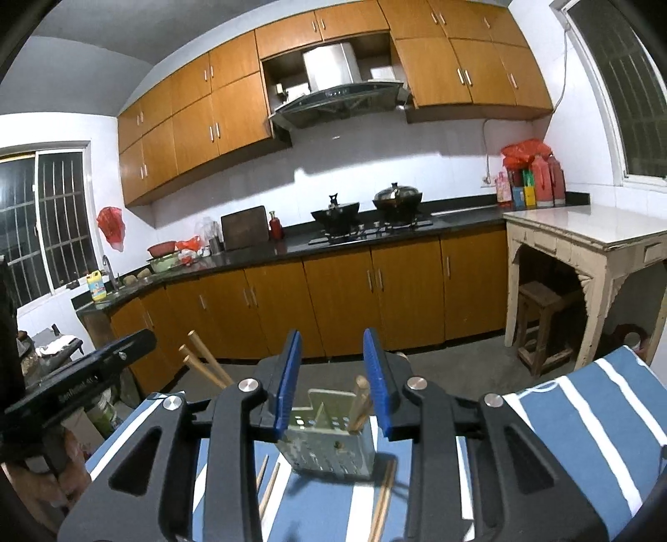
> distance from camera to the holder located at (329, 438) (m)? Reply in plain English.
Looking through the camera, the holder located at (329, 438) is about 0.25 meters away.
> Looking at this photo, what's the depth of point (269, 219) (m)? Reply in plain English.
Point (269, 219) lies at roughly 1.99 meters from the camera.
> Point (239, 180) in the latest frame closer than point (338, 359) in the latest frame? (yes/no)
No
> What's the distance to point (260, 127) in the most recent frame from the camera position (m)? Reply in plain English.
From the lens, point (260, 127) in the most recent frame is about 1.44 meters away.
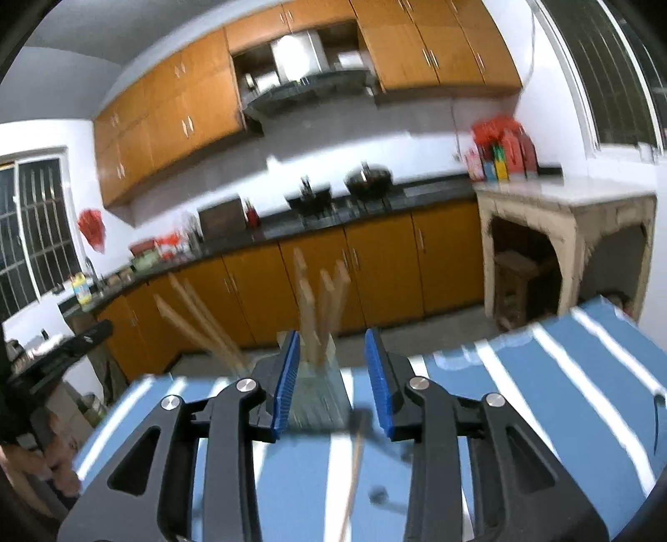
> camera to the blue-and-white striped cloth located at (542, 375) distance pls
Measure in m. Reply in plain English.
From the lens, the blue-and-white striped cloth located at (542, 375) is about 0.29 meters away.
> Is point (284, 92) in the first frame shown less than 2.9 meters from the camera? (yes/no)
Yes
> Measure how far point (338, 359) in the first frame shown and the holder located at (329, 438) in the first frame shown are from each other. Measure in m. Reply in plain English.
In the real scene, point (338, 359) in the first frame shown and the holder located at (329, 438) in the first frame shown are separated by 1.46 meters, point to point.
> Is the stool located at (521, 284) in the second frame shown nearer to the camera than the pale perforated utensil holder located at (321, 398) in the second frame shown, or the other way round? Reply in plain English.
Comparing the pale perforated utensil holder located at (321, 398) in the second frame shown and the stool located at (521, 284) in the second frame shown, the smaller distance from the camera belongs to the pale perforated utensil holder.
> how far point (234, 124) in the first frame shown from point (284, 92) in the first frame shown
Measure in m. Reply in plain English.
From point (234, 124) in the first frame shown to point (284, 92) in the first frame shown it is 0.52 meters.
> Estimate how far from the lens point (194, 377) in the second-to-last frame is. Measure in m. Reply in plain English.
Point (194, 377) in the second-to-last frame has a depth from the camera of 1.65 meters.
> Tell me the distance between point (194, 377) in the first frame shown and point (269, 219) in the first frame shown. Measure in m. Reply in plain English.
Between point (194, 377) in the first frame shown and point (269, 219) in the first frame shown, the distance is 1.39 meters.
